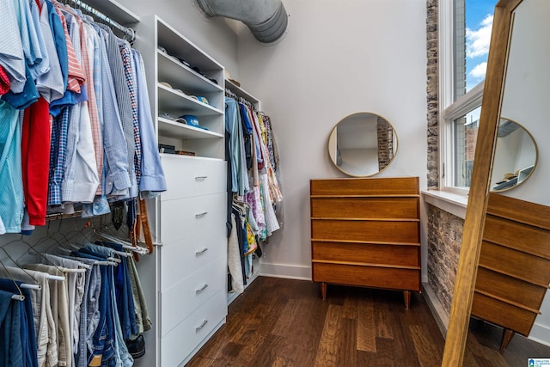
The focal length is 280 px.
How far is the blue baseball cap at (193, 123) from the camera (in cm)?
172.4
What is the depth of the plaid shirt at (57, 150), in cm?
88.0
